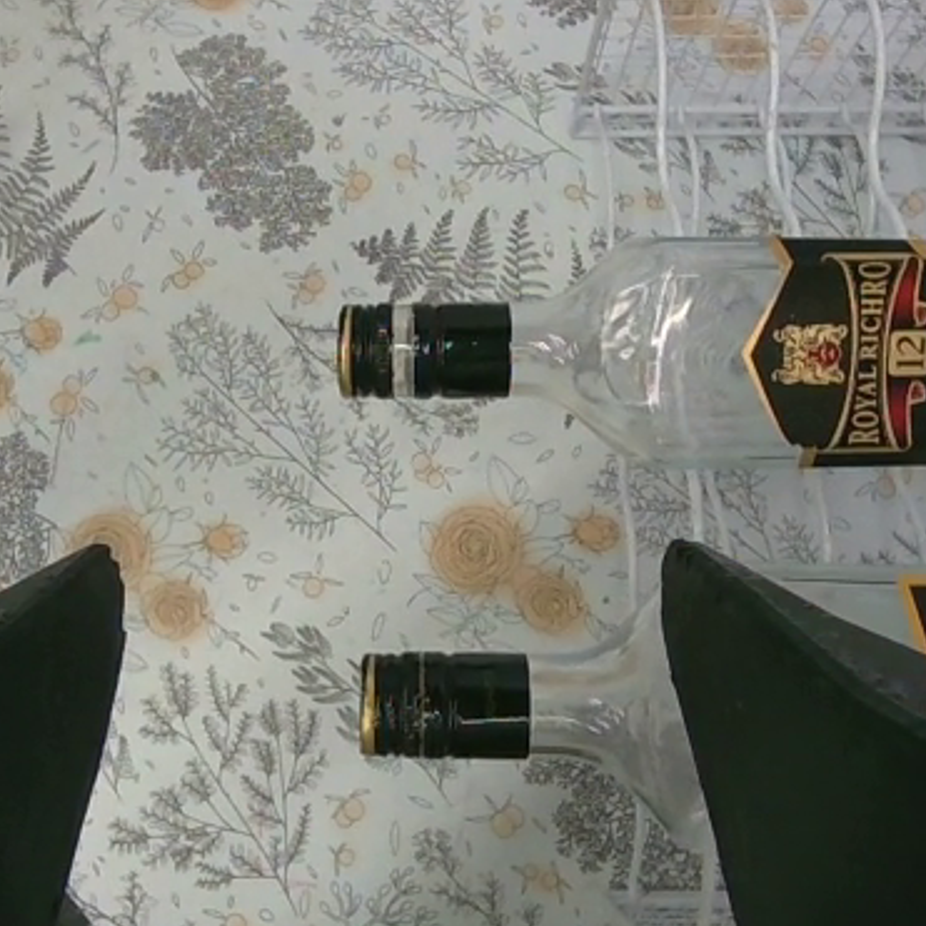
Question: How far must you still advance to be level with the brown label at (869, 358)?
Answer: 10.8 centimeters

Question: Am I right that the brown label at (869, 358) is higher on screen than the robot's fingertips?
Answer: yes

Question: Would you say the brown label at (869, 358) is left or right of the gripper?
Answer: right

